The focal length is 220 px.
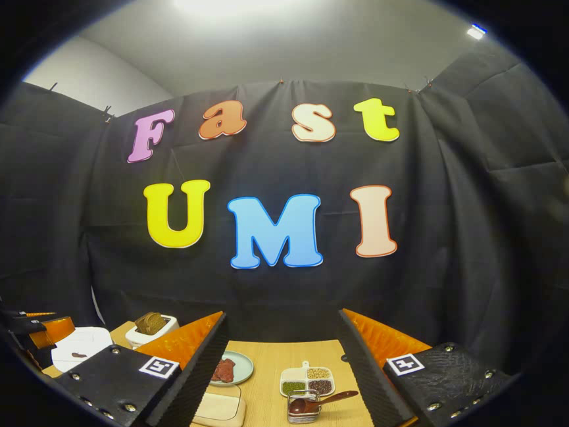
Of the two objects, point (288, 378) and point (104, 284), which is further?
point (104, 284)

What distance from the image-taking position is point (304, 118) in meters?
0.81

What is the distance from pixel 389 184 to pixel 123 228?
113.6 centimetres

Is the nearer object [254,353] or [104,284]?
[254,353]

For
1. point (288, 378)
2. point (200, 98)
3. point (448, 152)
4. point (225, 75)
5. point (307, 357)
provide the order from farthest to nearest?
point (225, 75)
point (200, 98)
point (448, 152)
point (307, 357)
point (288, 378)

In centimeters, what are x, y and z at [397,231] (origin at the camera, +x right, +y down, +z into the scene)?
(42.8, 7.3, 72.0)

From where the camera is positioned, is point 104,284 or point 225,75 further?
point 225,75

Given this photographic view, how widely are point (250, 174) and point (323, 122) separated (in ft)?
1.30

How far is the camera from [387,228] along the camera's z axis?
725 mm

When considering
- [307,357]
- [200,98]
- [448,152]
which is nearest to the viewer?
[307,357]

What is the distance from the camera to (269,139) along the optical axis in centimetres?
79.6

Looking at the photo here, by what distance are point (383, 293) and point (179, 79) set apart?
280.9 cm

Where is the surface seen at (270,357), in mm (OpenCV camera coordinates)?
(-44, 544, 556)

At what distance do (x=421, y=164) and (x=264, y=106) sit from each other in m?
0.72

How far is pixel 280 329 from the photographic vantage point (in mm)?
702

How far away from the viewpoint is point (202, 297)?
2.407 ft

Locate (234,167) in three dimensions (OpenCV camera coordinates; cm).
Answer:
(-19.0, -20.2, 78.2)

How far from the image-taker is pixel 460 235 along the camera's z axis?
575 millimetres

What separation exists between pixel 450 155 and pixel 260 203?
82.1 cm

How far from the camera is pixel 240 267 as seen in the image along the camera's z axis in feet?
2.42

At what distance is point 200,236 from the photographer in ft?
2.46

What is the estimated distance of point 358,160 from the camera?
771mm

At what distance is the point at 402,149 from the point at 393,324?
0.82m
